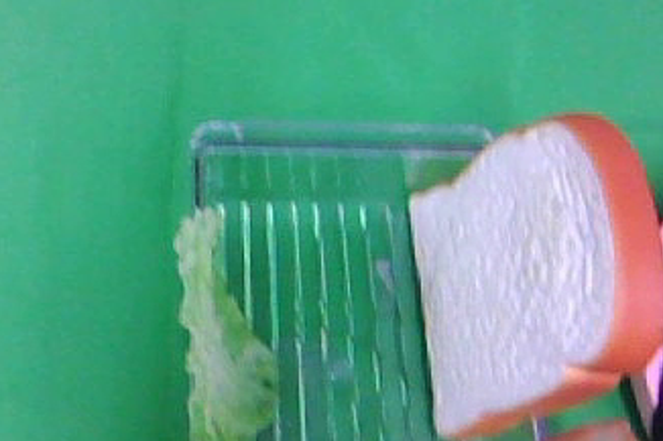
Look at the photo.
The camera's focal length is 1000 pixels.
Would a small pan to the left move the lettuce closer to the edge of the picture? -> No
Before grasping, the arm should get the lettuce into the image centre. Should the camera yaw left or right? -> Left
